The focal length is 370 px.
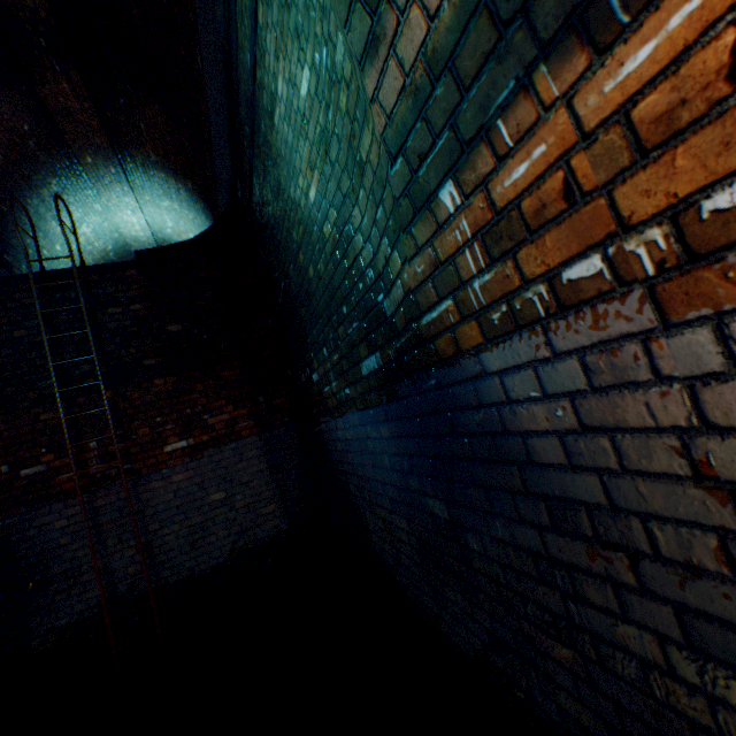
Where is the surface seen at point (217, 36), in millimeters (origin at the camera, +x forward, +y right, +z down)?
(3723, -1518, -3356)

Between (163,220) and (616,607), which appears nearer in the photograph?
(616,607)

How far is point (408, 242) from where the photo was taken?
1276mm

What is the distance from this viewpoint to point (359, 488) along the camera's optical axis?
295 centimetres

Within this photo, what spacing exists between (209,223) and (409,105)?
10.9 meters

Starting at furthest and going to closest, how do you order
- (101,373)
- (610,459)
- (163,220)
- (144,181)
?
1. (163,220)
2. (144,181)
3. (101,373)
4. (610,459)

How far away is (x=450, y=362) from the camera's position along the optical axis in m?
1.31

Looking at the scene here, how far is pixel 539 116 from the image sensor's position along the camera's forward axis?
0.73 metres

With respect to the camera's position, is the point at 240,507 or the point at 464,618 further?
the point at 240,507

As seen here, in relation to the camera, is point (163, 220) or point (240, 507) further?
point (163, 220)

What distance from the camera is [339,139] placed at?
5.63 ft

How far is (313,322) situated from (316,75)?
163cm

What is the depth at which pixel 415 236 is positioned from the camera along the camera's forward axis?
1.23 m

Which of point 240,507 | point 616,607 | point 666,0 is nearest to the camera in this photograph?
point 666,0

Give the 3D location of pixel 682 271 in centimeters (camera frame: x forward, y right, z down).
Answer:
(60, 51, -16)

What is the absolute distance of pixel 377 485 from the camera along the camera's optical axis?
2.49 metres

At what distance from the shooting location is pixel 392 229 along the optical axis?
1.39 meters

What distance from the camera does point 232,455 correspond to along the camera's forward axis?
4.79 metres

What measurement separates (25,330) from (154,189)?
25.0ft

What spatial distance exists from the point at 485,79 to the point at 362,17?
0.49 metres

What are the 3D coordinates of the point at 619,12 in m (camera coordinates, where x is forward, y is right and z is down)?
(0.57, 0.39, -0.55)

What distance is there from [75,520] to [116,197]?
375 inches

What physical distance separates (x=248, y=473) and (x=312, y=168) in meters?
3.88
